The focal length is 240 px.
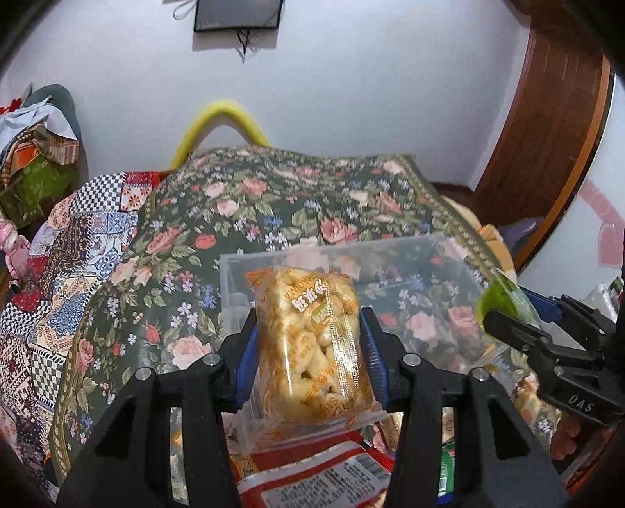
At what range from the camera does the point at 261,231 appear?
0.32 metres

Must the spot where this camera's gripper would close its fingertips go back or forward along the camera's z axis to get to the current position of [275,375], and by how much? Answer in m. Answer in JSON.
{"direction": "back", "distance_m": 0.044}

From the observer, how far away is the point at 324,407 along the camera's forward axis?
0.268ft

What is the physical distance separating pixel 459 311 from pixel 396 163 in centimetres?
41.4

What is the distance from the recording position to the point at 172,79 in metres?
0.81

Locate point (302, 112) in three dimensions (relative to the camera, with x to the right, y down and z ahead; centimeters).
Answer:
(-6.1, -77.7, 117.4)

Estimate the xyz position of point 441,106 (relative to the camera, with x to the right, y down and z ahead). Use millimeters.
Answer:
(905, -1031, 1281)

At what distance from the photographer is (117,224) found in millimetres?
547

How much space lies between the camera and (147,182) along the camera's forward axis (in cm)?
59.3

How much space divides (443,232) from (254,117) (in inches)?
45.08

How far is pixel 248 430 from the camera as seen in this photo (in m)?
0.11

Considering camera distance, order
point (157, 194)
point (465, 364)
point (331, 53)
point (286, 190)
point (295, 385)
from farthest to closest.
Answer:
1. point (331, 53)
2. point (157, 194)
3. point (286, 190)
4. point (465, 364)
5. point (295, 385)

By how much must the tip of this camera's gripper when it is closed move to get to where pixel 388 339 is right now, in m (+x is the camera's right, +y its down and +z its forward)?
(0.031, 0.001, -0.040)

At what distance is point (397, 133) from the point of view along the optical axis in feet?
4.63

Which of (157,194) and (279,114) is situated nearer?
(157,194)

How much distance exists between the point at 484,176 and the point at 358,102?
1.41 metres

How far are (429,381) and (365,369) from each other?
36mm

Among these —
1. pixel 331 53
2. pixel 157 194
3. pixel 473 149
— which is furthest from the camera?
pixel 473 149

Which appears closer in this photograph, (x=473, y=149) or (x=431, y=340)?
(x=431, y=340)

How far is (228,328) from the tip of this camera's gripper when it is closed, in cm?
7.1

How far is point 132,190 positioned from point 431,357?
839 mm

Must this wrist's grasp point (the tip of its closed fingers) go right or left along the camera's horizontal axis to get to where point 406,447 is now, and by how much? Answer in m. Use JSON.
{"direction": "right", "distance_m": 0.023}

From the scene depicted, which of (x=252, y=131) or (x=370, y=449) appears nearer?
(x=370, y=449)

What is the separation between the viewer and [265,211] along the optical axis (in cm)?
33.9

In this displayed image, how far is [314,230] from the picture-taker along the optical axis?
329 mm

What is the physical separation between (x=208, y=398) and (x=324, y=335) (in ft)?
0.18

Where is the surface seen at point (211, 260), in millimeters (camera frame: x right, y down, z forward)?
(-125, 9, 276)
